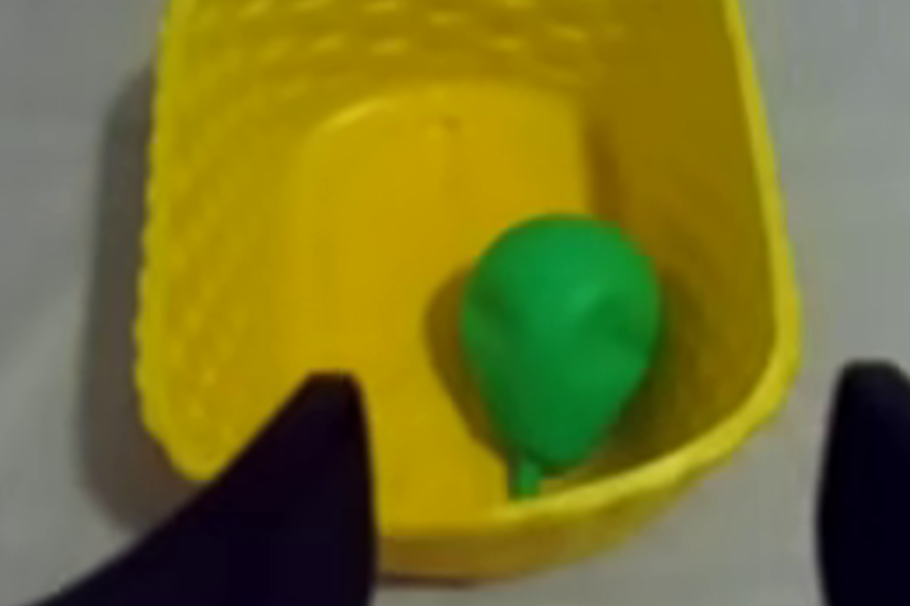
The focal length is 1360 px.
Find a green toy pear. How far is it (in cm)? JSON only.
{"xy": [558, 341], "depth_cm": 44.6}
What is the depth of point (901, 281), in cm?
51.9
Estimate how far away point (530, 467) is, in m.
0.464
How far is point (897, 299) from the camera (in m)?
0.515
